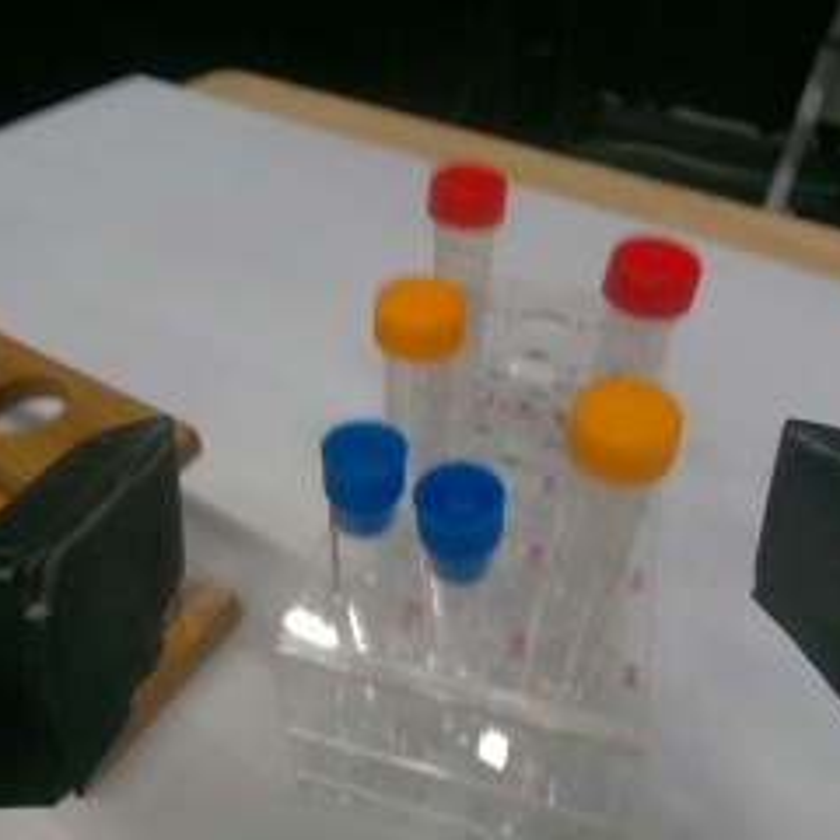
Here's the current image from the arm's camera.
<question>How wide is the blue cap at pixel x=460, y=488 from the gripper's point of view? Reply in plain English.</question>
<answer>Just about 0.6 inches.</answer>
<question>Who is nearer to the camera, the red cap at pixel x=649, y=285 or the orange cap at pixel x=624, y=428? Reply in plain English.</question>
<answer>Should be the orange cap.</answer>
<question>To pick up the orange cap at pixel x=624, y=428, how wide is it across? Reply in plain English.</question>
<answer>That'd be about 0.8 inches.</answer>
<question>Could you tell me the width of the red cap at pixel x=649, y=285? Reply in plain English.</question>
<answer>0.8 inches, roughly.</answer>
<question>How long do you think the blue cap at pixel x=460, y=488 is? Reply in plain English.</question>
<answer>It's 0.8 inches long.</answer>
<question>Q: distance between the blue cap at pixel x=460, y=488 and the orange cap at pixel x=624, y=428? Reply in plain English.</question>
<answer>That's roughly 1.3 inches.</answer>
